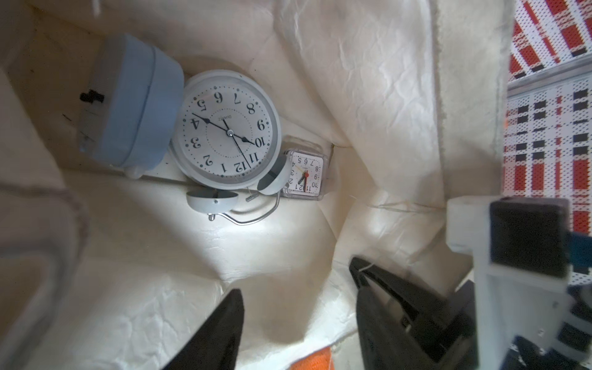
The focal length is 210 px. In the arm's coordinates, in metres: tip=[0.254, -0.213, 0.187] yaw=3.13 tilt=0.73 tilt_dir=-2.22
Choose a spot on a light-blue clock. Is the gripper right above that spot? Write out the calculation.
Light-blue clock: at (134, 105)
Going straight down, the gripper lands at: (231, 241)
Gap right in the image ~ -0.081 m
Gap up in the image ~ 0.105 m
Image right, in the arm's axes = (cos(yaw), sin(yaw)) = (cos(3.13), sin(3.13)) = (-1.000, 0.012)
Image up, in the arm's axes = (-sin(yaw), cos(yaw)) = (-0.012, -1.000)
Move = gap right * image right + gap up * image up = -0.081 * (-1.000, 0.012) + 0.105 * (-0.012, -1.000) = (0.080, -0.106) m
Target = tip + move = (0.254, -0.213) + (0.080, -0.106) = (0.334, -0.319) m
Distance to move = sqrt(0.080**2 + (-0.106)**2) = 0.133 m
Lined up (within 0.02 m)? 0.133 >= 0.02, so no
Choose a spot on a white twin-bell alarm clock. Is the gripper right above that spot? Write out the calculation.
White twin-bell alarm clock: at (228, 130)
Going straight down, the gripper lands at: (231, 241)
Gap right in the image ~ -0.013 m
Gap up in the image ~ 0.110 m
Image right, in the arm's axes = (cos(yaw), sin(yaw)) = (cos(3.13), sin(3.13)) = (-1.000, 0.012)
Image up, in the arm's axes = (-sin(yaw), cos(yaw)) = (-0.012, -1.000)
Move = gap right * image right + gap up * image up = -0.013 * (-1.000, 0.012) + 0.110 * (-0.012, -1.000) = (0.012, -0.110) m
Target = tip + move = (0.254, -0.213) + (0.012, -0.110) = (0.266, -0.323) m
Distance to move = sqrt(0.012**2 + (-0.110)**2) = 0.111 m
Lined up (within 0.02 m)? 0.111 >= 0.02, so no
